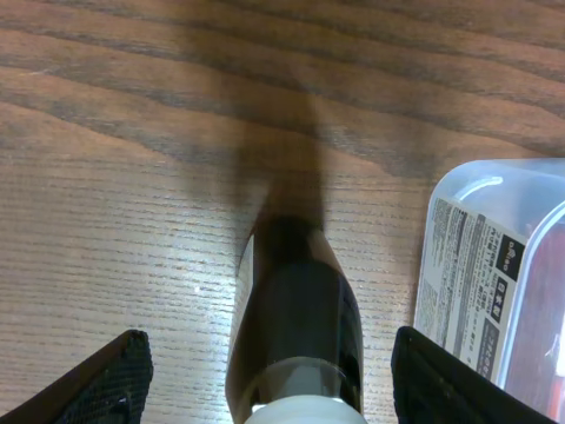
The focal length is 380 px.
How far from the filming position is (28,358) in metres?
0.17

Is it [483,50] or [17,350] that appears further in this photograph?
[17,350]

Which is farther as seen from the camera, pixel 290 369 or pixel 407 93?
pixel 407 93

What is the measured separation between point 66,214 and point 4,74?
0.187 ft

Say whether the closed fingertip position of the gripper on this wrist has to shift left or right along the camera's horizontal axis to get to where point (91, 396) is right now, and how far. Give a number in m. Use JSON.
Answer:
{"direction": "left", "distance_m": 0.027}

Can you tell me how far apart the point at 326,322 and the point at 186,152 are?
0.294ft

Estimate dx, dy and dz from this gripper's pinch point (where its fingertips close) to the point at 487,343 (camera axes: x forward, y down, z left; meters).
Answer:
(0.014, 0.003, -0.063)

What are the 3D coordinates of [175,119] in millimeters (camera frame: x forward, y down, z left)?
(145, -36, 41)

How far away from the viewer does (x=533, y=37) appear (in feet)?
0.48

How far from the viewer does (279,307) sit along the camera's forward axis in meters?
0.10

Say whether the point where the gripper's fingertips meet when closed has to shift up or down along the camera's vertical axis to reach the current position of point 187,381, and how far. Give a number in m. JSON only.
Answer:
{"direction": "down", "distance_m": 0.046}

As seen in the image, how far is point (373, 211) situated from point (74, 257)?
127 mm

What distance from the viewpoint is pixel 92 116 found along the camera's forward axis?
0.14 metres

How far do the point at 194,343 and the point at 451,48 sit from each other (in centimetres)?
16.1

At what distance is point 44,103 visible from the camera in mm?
140

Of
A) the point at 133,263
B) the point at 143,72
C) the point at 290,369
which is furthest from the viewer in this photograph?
the point at 133,263

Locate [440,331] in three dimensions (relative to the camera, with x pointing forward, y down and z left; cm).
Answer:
(14.1, 4.3, -5.7)

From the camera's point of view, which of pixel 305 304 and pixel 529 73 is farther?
pixel 529 73

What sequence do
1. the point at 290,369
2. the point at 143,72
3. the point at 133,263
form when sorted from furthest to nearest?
the point at 133,263, the point at 143,72, the point at 290,369

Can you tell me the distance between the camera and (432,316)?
0.15 meters

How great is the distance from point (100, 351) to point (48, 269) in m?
0.10

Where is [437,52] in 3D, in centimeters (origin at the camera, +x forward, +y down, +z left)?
(14.5, -5.9, -5.7)

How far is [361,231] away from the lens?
16.2 centimetres

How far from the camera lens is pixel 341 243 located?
0.534 ft

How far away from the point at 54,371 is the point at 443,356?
0.572ft

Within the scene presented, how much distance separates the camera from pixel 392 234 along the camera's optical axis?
16.3cm

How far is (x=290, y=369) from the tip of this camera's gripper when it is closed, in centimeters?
1.7
